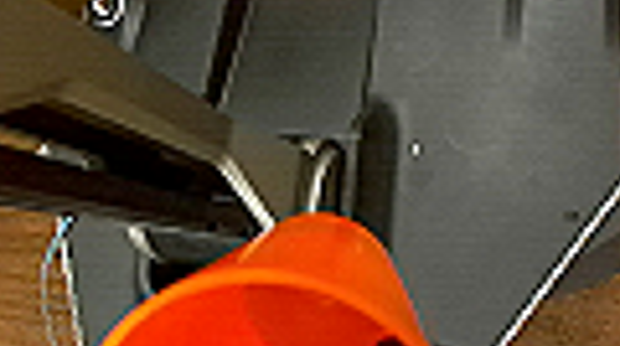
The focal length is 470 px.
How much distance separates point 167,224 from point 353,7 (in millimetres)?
359

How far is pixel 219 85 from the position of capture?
557mm

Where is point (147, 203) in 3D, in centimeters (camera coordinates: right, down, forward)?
(-9.2, 1.7, 27.3)

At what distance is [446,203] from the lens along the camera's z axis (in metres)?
0.402

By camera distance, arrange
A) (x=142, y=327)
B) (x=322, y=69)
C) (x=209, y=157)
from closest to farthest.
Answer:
(x=142, y=327) → (x=209, y=157) → (x=322, y=69)

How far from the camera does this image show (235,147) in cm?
30.1

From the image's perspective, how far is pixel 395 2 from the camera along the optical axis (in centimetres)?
47.0

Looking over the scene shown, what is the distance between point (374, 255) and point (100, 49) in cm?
15.3

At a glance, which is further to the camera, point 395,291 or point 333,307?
point 333,307

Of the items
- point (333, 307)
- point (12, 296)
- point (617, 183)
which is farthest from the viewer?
point (12, 296)

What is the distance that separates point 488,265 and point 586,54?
0.671 ft

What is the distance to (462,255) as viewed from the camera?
1.268 ft

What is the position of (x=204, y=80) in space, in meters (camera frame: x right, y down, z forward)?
(-0.121, -0.108, 0.544)

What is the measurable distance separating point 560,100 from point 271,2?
36.9cm

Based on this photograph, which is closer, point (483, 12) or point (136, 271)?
point (483, 12)

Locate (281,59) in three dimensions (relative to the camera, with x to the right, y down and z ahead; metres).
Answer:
(-0.033, -0.136, 0.553)

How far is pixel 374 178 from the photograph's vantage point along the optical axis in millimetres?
427

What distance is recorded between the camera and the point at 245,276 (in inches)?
4.29

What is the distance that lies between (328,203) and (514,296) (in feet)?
0.539

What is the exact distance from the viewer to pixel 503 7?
0.428m

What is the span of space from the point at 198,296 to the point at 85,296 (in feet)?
1.574

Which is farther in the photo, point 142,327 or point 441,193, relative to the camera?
point 441,193

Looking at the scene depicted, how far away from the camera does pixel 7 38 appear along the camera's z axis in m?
0.176
